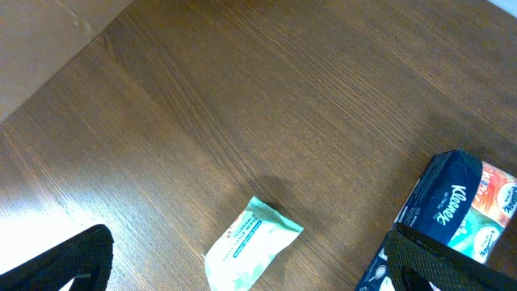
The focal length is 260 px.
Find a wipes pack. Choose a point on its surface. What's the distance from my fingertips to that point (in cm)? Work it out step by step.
Where the fingertips would meet: at (256, 239), depth: about 9.5 cm
Wipes pack: at (261, 233), depth: about 28.8 cm
Forward = object depth - fingertip depth = 28.8 - 9.5 = 19.3 cm
Right of the fingertips: about 0.3 cm
Down from the fingertips: about 6.2 cm
Distance = sqrt(forward^2 + right^2 + down^2) = sqrt(19.3^2 + 0.3^2 + 6.2^2) = 20.3 cm
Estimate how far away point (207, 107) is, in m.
0.374
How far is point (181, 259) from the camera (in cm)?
33.5
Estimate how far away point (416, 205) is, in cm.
29.1
